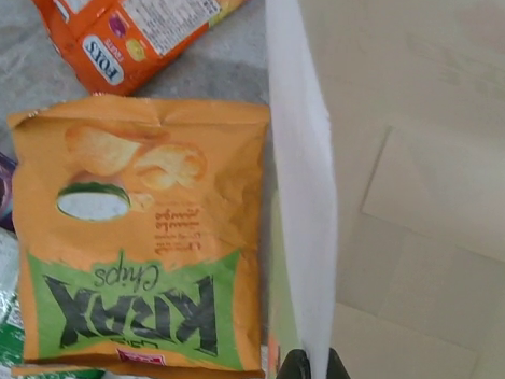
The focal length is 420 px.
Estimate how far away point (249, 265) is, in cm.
26.6
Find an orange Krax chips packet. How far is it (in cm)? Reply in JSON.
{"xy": [143, 238], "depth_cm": 24.9}
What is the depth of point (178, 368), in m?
0.271
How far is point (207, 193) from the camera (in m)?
0.250
